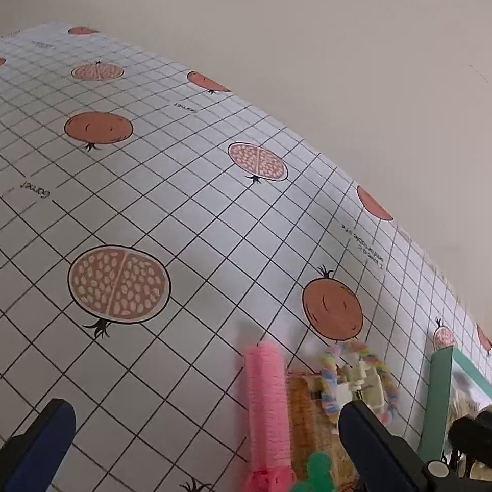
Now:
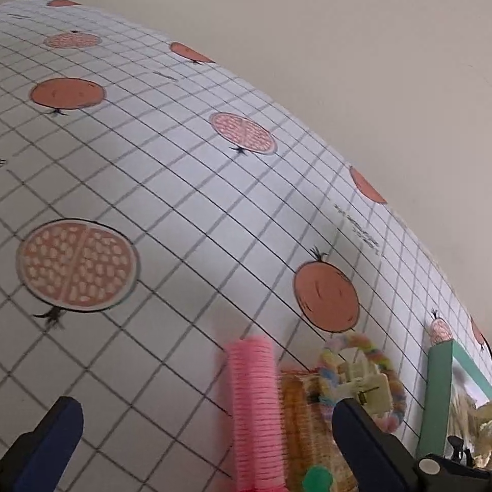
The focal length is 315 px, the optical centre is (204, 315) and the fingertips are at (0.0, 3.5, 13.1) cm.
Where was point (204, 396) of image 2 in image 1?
[225, 393]
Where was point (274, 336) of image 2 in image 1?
[284, 343]
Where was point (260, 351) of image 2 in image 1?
[272, 355]
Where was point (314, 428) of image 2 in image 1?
[317, 420]
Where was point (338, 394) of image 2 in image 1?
[338, 392]
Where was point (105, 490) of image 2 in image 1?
[142, 469]
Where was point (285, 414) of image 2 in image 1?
[292, 407]
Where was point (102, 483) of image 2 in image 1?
[139, 463]
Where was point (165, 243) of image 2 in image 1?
[192, 266]
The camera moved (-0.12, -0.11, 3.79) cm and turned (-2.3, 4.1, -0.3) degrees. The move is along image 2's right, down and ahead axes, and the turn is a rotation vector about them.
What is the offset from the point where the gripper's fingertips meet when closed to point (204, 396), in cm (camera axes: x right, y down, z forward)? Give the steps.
In image 1: (225, 393)
Lens distortion: small
Without the rotation = (225, 393) rotated by (2.3, -4.1, 0.3) degrees = (202, 380)
Disparity in y = 380 - 396 = -16 px
Pixels from centre = 380 - 315 = 65 px
Depth = (focal length · move down - pixels from centre · move ahead) / disparity = (315 · (-0.11) - 65 · 3.79) / (-16) = (-34.65 - 246.35) / (-16) = -281 / (-16) = 17.6 cm
Right of the camera ≈ 0.0 cm
Down from the camera ≈ 4.7 cm
Offset = (right, down, depth) - fingertips = (0.0, 4.7, 17.6) - (0.0, 3.5, 13.1) = (0.0, 1.2, 4.5) cm
Between the fingers? no
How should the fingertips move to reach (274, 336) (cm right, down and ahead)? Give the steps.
In image 1: (284, 343)
Lens distortion: too large to triangulate
Depth by eye ≈ 20.1 cm
Right of the camera = (x - centre x) · depth / focal length = (274 - 204) · 20.1 / 315 = 4.5 cm
Down from the camera = (y - centre y) · depth / focal length = (336 - 315) · 20.1 / 315 = 1.3 cm
Offset = (right, down, depth) - fingertips = (4.5, 1.3, 20.1) - (0.0, 3.5, 13.1) = (4.5, -2.2, 7.0) cm
Between the fingers? no
